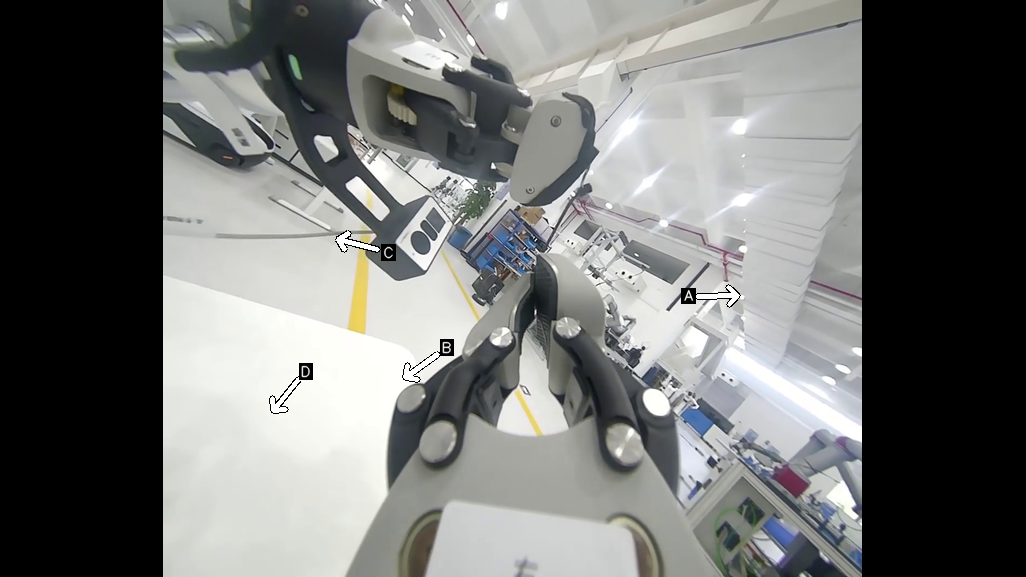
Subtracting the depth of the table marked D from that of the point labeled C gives 1.9 meters.
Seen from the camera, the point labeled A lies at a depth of 10.8 meters.
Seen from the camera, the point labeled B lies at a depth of 0.5 meters.
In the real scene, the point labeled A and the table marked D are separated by 14.2 meters, point to point.
